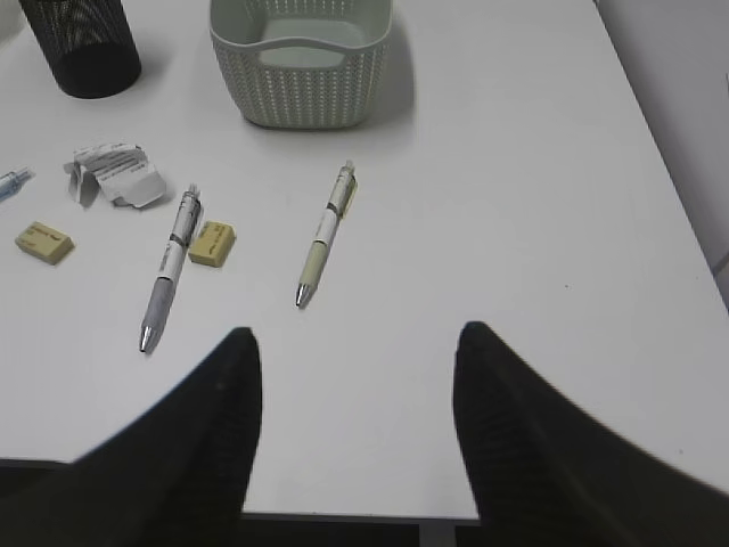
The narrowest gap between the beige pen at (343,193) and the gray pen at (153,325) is 3.2 inches.
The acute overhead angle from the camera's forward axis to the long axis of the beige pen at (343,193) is 12°.
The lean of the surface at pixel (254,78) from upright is 5°.
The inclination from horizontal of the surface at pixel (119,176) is 34°.
